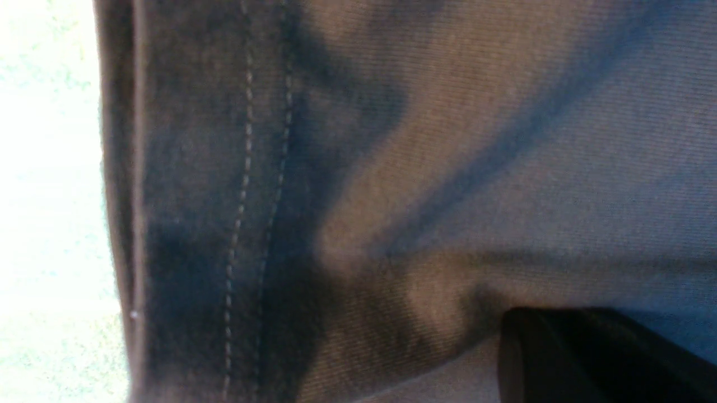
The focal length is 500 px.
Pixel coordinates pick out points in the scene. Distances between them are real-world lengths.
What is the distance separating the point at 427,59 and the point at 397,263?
4.1cm

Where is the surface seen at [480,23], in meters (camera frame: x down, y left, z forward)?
(-0.029, -0.019, 0.080)

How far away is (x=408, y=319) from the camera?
105 mm

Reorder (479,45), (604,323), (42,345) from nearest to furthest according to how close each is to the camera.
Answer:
(479,45), (604,323), (42,345)

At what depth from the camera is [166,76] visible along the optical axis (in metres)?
0.084

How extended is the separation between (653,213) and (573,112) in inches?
1.06

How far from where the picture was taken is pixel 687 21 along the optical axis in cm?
8.2

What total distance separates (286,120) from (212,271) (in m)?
0.034

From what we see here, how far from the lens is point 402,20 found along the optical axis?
0.081 metres

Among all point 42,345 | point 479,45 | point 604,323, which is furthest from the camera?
point 42,345

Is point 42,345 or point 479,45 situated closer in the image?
point 479,45

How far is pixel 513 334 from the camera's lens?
0.103 m

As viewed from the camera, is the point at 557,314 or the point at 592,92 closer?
the point at 592,92

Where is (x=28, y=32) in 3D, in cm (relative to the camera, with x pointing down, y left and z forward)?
(-2.8, 5.3, 8.1)

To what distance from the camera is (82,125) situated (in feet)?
0.296

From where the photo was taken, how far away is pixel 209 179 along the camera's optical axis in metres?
0.091

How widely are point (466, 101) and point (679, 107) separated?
38mm

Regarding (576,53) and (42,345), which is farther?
(42,345)

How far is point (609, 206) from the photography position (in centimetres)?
9.6

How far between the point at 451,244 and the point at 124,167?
0.063 m

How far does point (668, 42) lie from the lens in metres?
0.084

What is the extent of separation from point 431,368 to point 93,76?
86 millimetres

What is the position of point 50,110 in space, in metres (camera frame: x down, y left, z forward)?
(-0.017, 0.054, 0.088)
